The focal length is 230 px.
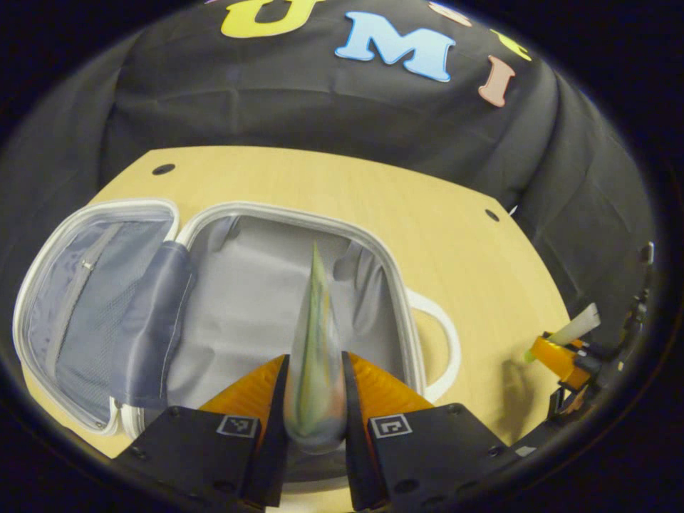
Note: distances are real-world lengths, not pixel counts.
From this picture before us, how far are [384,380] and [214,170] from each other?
567 mm

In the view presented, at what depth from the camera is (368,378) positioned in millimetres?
107

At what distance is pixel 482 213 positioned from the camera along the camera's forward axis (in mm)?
633

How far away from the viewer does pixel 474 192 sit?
76.5 centimetres

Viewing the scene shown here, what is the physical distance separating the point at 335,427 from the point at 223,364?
173 millimetres

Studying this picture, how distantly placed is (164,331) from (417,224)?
0.48 metres

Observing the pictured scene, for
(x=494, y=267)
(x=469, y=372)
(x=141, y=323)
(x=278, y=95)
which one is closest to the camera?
(x=141, y=323)

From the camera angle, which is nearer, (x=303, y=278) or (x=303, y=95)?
(x=303, y=278)

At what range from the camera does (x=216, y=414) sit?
0.06m

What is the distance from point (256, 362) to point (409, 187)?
0.60 meters

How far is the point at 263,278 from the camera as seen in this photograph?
0.27 metres

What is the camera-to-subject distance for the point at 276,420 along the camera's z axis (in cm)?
6.5

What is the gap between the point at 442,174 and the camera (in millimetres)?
816

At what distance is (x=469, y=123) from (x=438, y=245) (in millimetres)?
657

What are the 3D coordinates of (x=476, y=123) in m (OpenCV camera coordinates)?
(0.547, -0.582, 0.614)

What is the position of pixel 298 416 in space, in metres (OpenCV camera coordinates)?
(-0.015, 0.074, 0.069)

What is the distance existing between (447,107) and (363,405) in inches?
37.46

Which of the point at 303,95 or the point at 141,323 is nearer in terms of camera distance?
the point at 141,323

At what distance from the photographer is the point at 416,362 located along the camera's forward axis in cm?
17.0

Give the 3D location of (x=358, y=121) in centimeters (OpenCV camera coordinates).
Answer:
(7.7, -56.1, 69.1)

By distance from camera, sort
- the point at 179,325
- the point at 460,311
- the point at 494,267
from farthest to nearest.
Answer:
the point at 494,267
the point at 460,311
the point at 179,325

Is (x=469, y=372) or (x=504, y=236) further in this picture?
(x=504, y=236)

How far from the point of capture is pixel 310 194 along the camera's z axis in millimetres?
450
